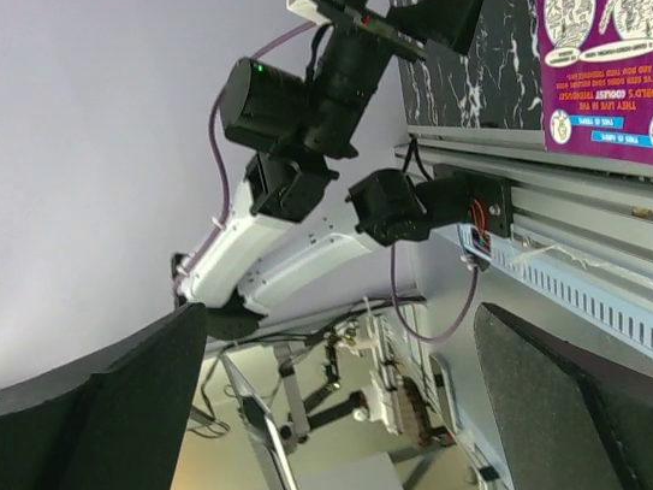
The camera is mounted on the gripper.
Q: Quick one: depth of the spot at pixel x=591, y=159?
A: about 38 centimeters
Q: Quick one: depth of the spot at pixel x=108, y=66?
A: about 77 centimeters
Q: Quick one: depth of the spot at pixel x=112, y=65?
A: about 77 centimeters
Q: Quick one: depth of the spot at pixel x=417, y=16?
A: about 42 centimeters
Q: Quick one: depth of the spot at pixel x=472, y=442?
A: about 84 centimeters
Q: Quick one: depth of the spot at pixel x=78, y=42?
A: about 75 centimeters
